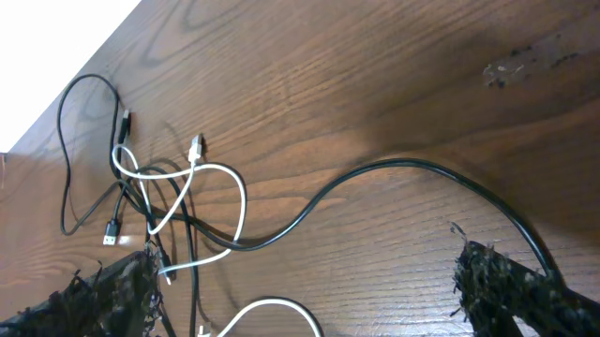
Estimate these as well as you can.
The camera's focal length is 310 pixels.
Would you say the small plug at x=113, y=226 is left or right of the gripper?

left

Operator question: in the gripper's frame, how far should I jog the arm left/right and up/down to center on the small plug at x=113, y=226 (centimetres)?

left: 22.9, down: 15.1

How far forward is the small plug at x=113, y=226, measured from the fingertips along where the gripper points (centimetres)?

23.8

